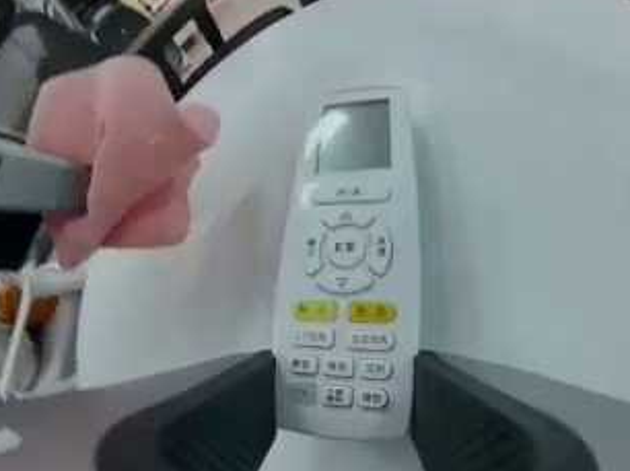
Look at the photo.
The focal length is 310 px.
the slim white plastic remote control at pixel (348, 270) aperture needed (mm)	49
